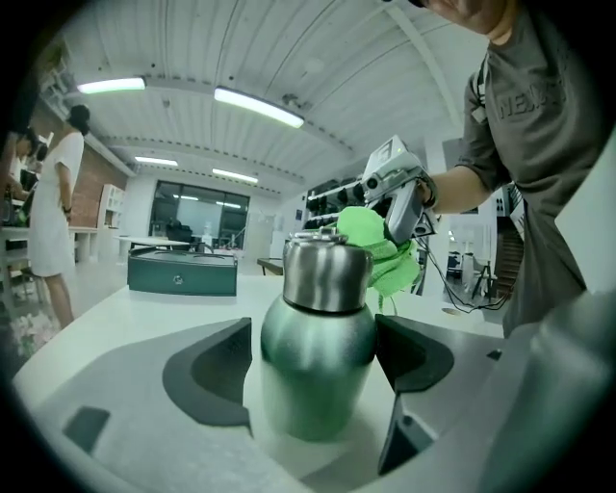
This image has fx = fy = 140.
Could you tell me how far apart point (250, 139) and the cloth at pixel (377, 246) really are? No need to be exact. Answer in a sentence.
The distance from point (250, 139) to the cloth at pixel (377, 246) is 3.4 meters.
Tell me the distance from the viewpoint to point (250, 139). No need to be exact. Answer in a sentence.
Along the camera's viewing axis, point (250, 139) is 2.4 meters out.
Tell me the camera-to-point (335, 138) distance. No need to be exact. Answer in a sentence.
Measured from the camera, point (335, 138) is 2.3 meters away.
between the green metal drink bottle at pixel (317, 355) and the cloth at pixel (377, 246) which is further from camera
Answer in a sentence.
Checking the green metal drink bottle at pixel (317, 355) against the cloth at pixel (377, 246), the farther from the camera turns out to be the cloth.
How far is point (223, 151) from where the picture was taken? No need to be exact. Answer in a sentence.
From the lens, point (223, 151) is about 2.8 meters away.
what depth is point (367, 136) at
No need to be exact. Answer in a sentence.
Point (367, 136) has a depth from the camera of 2.1 meters.
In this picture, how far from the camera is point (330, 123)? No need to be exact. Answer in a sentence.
Looking through the camera, point (330, 123) is about 1.9 meters away.
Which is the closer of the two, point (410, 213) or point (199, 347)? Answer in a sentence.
Looking at point (410, 213) and point (199, 347), what sits nearer the lens is point (199, 347).
